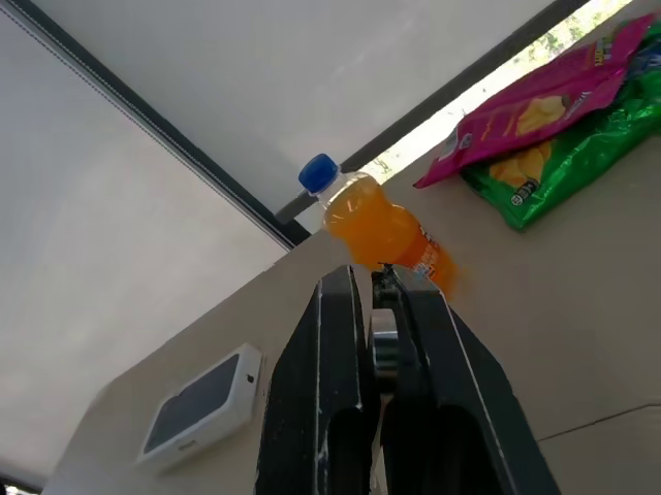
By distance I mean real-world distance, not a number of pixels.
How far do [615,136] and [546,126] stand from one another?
50mm

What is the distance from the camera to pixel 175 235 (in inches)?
34.21

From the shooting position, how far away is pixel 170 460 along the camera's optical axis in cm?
46.0

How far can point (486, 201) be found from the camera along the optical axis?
0.384 meters

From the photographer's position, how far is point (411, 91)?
63.5 centimetres

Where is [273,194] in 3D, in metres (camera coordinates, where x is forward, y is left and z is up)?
(0.788, 0.101, 0.098)

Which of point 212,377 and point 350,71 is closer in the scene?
point 212,377

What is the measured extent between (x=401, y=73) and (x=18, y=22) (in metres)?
0.628

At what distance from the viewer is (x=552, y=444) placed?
0.216m

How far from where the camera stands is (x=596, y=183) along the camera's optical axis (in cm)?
31.0

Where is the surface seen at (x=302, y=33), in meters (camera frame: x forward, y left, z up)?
(0.613, 0.035, 0.320)

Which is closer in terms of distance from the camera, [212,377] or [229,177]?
[212,377]

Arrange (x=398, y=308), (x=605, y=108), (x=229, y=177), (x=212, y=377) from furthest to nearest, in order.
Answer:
1. (x=229, y=177)
2. (x=212, y=377)
3. (x=605, y=108)
4. (x=398, y=308)

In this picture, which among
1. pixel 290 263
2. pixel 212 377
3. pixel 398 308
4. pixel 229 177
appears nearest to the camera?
pixel 398 308

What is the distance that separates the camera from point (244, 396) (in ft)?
1.406

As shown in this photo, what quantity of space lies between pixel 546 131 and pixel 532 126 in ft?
0.059

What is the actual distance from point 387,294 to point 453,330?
0.017 metres

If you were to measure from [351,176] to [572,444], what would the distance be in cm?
22.1

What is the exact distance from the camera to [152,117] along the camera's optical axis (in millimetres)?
737

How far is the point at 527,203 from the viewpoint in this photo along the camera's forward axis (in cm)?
32.0

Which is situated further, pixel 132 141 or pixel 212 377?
pixel 132 141

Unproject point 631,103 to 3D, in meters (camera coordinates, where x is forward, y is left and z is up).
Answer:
(0.298, -0.226, 0.105)

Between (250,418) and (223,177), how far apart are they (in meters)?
0.491
